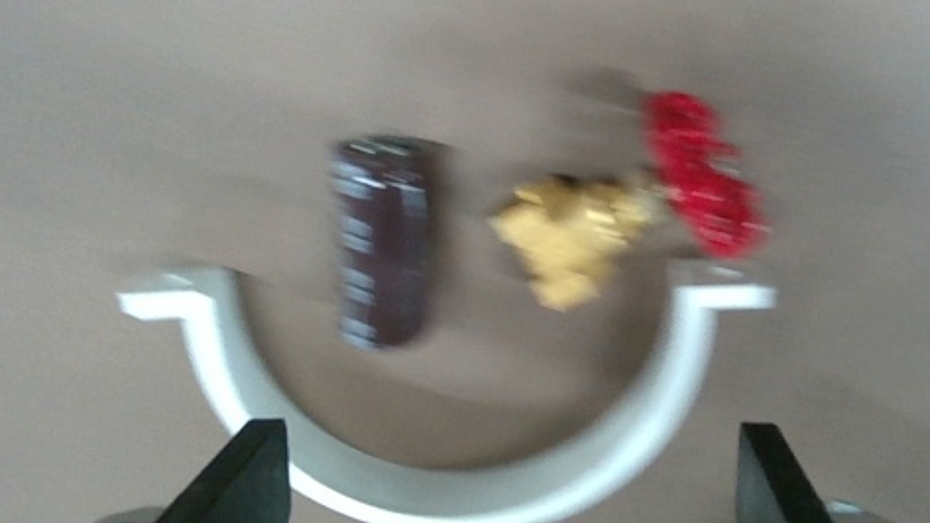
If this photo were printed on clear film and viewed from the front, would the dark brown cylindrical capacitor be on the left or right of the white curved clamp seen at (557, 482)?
Left.
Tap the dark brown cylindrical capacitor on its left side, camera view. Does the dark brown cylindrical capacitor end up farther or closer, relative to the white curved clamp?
Closer.
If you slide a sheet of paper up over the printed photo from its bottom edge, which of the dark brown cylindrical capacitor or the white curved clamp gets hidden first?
The white curved clamp.
